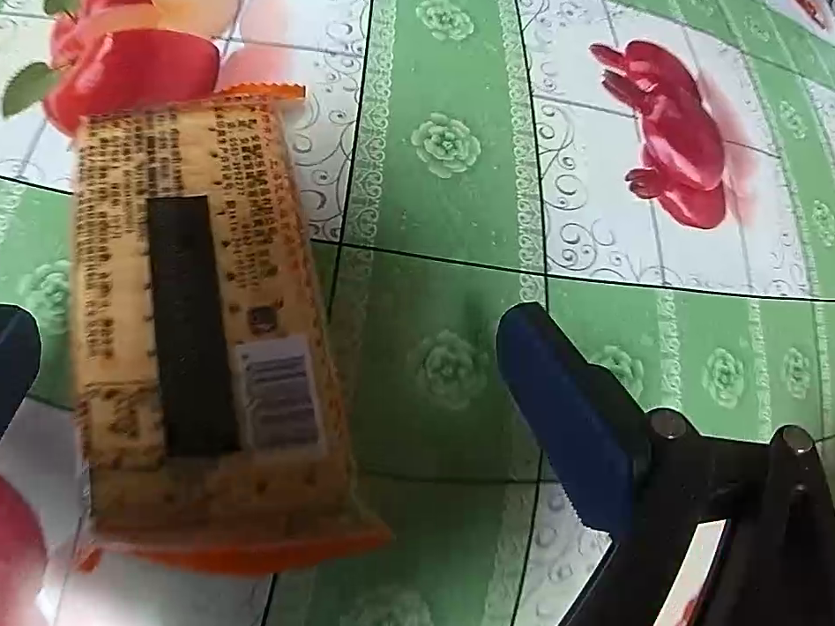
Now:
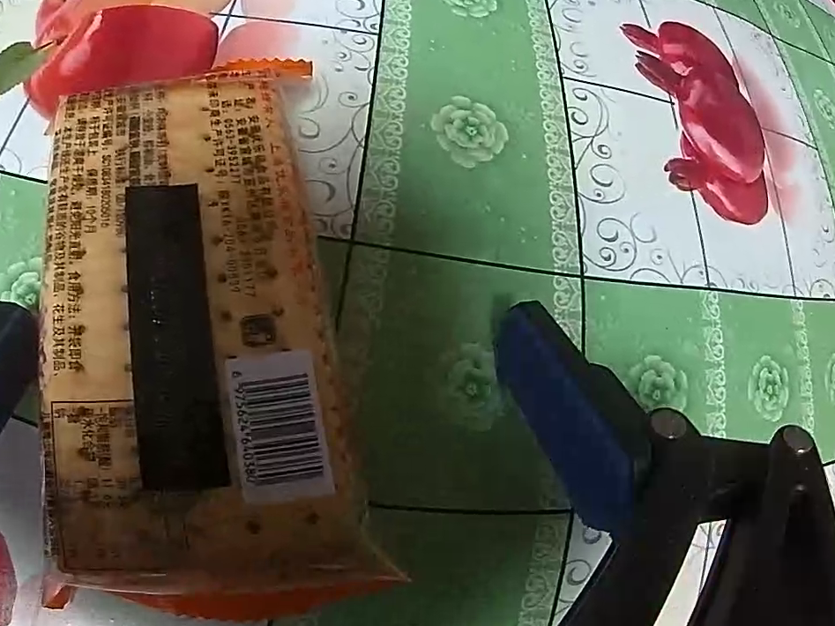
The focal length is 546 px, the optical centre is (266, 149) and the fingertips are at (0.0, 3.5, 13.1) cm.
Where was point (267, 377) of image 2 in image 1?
[270, 359]
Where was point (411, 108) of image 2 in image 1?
[393, 125]
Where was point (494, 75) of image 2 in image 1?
[469, 94]
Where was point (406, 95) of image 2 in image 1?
[389, 113]
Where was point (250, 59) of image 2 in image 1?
[251, 83]
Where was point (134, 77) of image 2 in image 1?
[146, 97]
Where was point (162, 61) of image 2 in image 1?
[170, 82]
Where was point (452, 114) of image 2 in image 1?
[431, 129]
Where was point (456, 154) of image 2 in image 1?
[433, 166]
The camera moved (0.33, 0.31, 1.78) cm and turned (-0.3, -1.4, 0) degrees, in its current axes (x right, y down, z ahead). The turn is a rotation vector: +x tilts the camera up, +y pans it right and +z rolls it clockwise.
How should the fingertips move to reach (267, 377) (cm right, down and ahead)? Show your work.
Match in image 1: (270, 359)
Lens distortion: small
Corrected for the turn = (270, 359) rotated by (0.3, 1.4, 0) degrees = (283, 356)
Shift in y = 356 - 377 = -21 px
Pixels from centre = 356 - 149 = 207 px
Depth = (focal length * move down - pixels from centre * move ahead) / shift = (546 * 0.31 - 207 * 1.78) / (-21) = (169.26 - 368.46) / (-21) = -199.2 / (-21) = 9.5 cm
Right of the camera ≈ 0.0 cm
Down from the camera ≈ 4.2 cm
Offset = (right, down, depth) - fingertips = (0.0, 4.2, 9.5) - (0.0, 3.5, 13.1) = (0.0, 0.7, -3.6) cm
If I closed now, would that point be between the fingertips? maybe
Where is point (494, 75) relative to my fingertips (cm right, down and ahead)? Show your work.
Match in image 1: (469, 94)
Lens distortion: too large to triangulate
Depth ≈ 15.2 cm
Right of the camera ≈ 6.8 cm
Down from the camera ≈ -2.2 cm
Offset = (right, down, depth) - fingertips = (6.8, -2.2, 15.2) - (0.0, 3.5, 13.1) = (6.8, -5.7, 2.1) cm
If I closed now, would that point be between the fingertips? no
